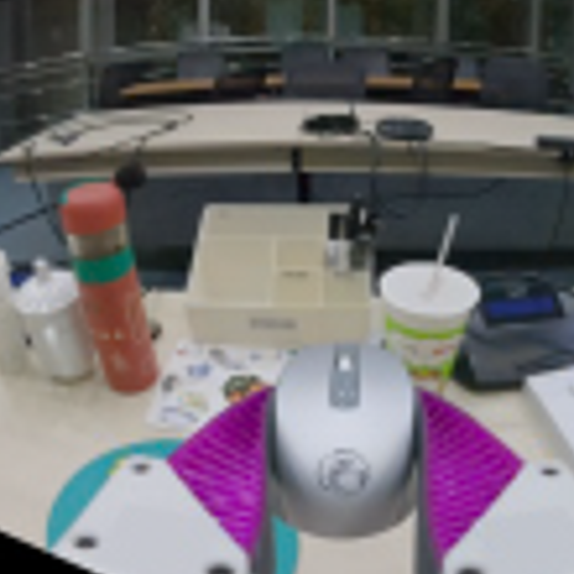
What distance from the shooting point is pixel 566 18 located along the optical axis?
13.763 ft

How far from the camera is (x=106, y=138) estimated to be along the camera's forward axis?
66.97 inches

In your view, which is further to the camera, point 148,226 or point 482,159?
point 148,226

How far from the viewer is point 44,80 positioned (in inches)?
172.84

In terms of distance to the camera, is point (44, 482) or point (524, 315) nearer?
point (44, 482)

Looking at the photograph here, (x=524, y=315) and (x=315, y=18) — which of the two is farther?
(x=315, y=18)

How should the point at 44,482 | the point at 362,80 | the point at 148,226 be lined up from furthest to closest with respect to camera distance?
1. the point at 362,80
2. the point at 148,226
3. the point at 44,482

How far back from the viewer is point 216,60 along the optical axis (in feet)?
12.873

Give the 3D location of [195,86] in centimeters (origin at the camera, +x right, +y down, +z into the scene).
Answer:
(-76.2, -155.7, 332.8)

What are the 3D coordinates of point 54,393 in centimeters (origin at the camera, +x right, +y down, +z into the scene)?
(-27.4, 13.3, 47.6)

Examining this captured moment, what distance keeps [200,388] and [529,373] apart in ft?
1.194

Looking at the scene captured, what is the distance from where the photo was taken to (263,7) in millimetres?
4252

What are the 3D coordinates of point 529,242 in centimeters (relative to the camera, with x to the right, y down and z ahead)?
(132.0, -21.5, 224.5)

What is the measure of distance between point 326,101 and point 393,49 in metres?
2.931

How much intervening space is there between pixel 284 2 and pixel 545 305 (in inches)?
190.22

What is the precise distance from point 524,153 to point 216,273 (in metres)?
1.345

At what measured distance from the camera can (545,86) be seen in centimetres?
253.9

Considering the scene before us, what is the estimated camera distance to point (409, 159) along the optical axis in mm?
1468

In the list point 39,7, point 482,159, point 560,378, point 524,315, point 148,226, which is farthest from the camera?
point 39,7

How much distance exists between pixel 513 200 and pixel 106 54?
4.491 meters

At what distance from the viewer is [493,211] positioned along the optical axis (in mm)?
2163

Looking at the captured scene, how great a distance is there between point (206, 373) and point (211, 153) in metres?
1.182

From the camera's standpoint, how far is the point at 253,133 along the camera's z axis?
1.617m
